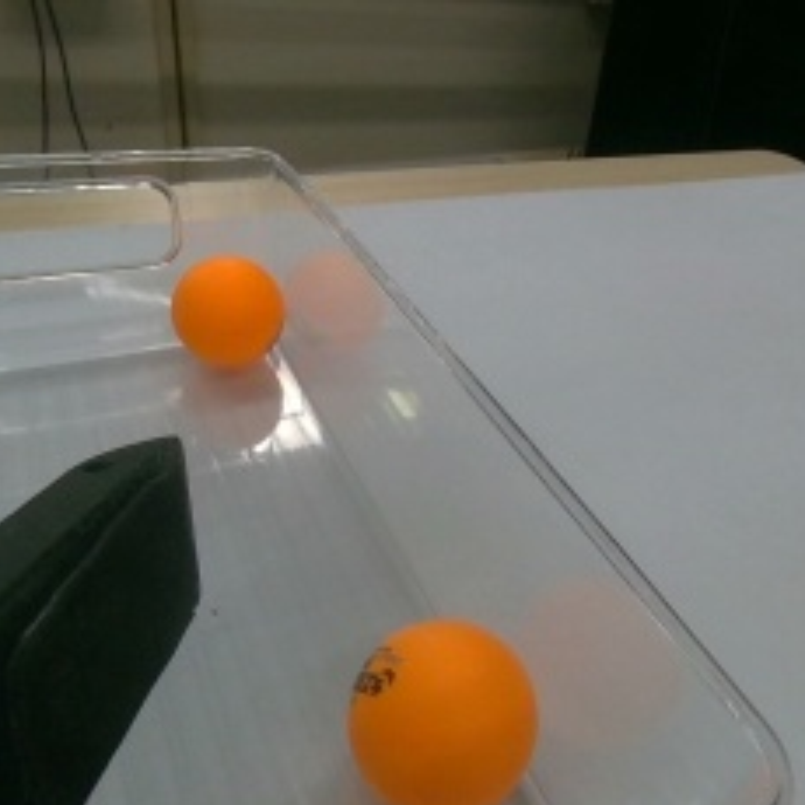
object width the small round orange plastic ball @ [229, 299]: 38 mm
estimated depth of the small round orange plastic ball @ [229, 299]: 268 mm
